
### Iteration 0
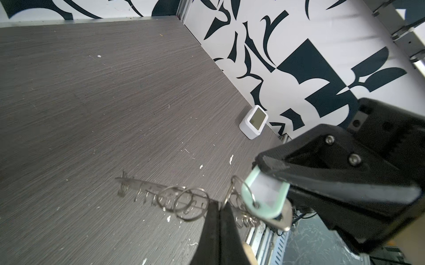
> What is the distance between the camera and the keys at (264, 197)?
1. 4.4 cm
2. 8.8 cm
2

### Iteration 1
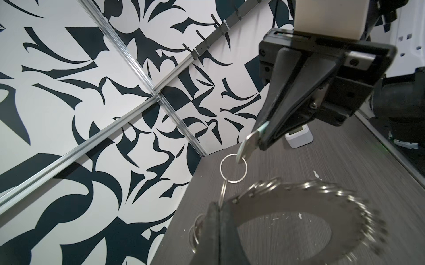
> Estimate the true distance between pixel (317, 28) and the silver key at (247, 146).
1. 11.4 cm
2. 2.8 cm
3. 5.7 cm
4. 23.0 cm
1
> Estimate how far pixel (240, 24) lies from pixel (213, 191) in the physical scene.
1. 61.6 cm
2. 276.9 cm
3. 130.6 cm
1
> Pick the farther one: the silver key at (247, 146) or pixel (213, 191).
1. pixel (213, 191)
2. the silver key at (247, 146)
1
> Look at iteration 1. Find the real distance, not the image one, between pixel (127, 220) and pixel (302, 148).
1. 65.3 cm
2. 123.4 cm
1
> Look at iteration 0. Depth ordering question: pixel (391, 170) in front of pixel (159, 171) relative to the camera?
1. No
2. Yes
2
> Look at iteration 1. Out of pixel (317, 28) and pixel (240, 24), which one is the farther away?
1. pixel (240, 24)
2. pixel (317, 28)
1
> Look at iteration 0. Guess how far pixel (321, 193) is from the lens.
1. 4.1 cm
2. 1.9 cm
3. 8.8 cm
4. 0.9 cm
3
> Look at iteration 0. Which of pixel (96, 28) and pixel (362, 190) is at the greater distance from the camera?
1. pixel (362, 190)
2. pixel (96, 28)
2
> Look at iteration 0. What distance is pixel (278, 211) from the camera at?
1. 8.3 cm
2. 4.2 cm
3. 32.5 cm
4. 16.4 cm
1
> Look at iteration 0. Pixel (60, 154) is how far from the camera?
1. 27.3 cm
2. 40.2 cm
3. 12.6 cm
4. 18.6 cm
1
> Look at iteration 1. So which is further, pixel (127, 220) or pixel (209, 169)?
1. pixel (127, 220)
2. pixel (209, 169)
2
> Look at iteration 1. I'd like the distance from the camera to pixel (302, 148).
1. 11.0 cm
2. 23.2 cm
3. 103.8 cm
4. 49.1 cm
4
